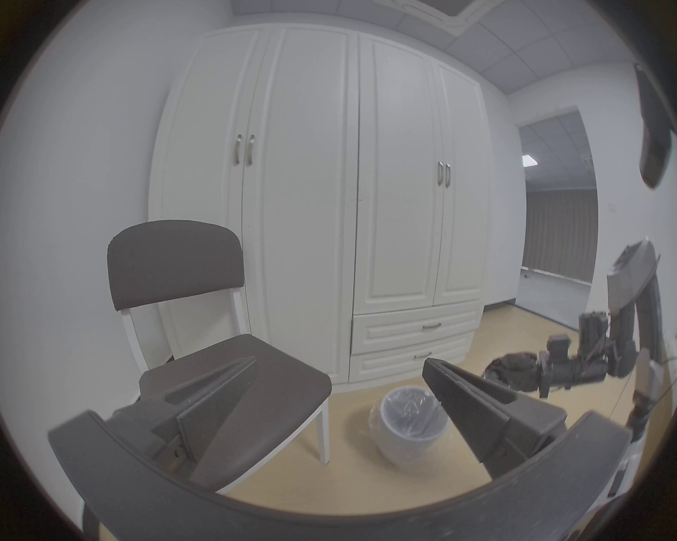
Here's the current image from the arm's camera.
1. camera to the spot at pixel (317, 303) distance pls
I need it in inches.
Somewhere near 26.6 in.
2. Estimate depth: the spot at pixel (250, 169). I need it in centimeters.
About 53.1 cm.
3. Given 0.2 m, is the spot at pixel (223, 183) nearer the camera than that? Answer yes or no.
no
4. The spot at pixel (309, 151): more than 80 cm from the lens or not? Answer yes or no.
no
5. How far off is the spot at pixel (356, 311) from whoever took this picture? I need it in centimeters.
71.6 cm, roughly.
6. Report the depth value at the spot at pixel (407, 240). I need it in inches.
It's about 27.7 in away.
